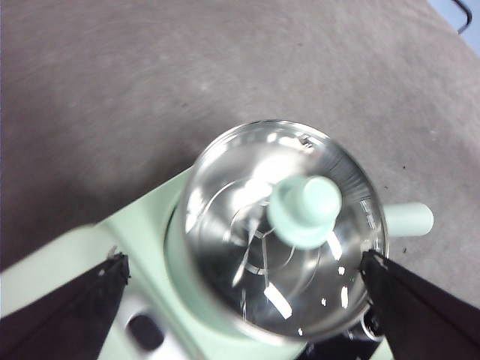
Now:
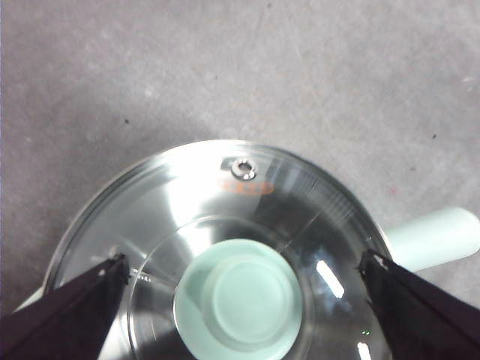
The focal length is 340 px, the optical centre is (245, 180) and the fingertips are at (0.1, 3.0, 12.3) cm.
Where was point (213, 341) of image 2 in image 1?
[288, 222]
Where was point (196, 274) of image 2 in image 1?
[282, 189]
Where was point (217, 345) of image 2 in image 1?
[291, 225]
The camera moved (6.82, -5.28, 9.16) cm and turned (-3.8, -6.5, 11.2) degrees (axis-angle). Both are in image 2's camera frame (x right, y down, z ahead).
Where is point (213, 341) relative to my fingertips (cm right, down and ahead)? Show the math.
In image 1: (288, 222)
Lens distortion: small
With the camera's turn undone = (288, 222) rotated by (3.8, 6.5, -11.2) degrees = (333, 187)
Shift in y = 187 - 341 = -154 px
Pixels from centre = 187 - 180 = 7 px
Depth = (focal length * move down - pixels from centre * move ahead) / shift = (340 * (-5.28) - 7 * 9.16) / (-154) = (-1795.2 - 64.12) / (-154) = -1859.32 / (-154) = 12.1 cm
Right of the camera = (x - centre x) * depth / focal length = (213 - 245) * 12.1 / 340 = -1.1 cm
Down from the camera = (y - centre y) * depth / focal length = (341 - 180) * 12.1 / 340 = 5.7 cm
Offset = (right, down, depth) - fingertips = (-1.1, 5.7, 12.1) - (0.1, 3.0, 12.3) = (-1.2, 2.7, -0.2) cm
Is that point where the fingertips would close? no
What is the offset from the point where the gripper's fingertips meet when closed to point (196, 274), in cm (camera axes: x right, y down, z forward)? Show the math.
In image 1: (282, 189)
Lens distortion: small
With the camera's turn undone = (282, 189) rotated by (3.8, 6.5, -11.2) degrees = (320, 155)
Shift in x = 320 - 196 = 124 px
Pixels from centre = 320 - 245 = 75 px
Depth = (focal length * move right - pixels from centre * move ahead) / shift = (340 * 6.82 - 75 * 9.16) / 124 = (2318.8 - 687) / 124 = 1631.8 / 124 = 13.2 cm
Right of the camera = (x - centre x) * depth / focal length = (196 - 245) * 13.2 / 340 = -1.9 cm
Down from the camera = (y - centre y) * depth / focal length = (274 - 180) * 13.2 / 340 = 3.6 cm
Offset = (right, down, depth) - fingertips = (-1.9, 3.6, 13.2) - (0.1, 3.0, 12.3) = (-2.0, 0.6, 0.9) cm
Is that point where the fingertips would close? maybe
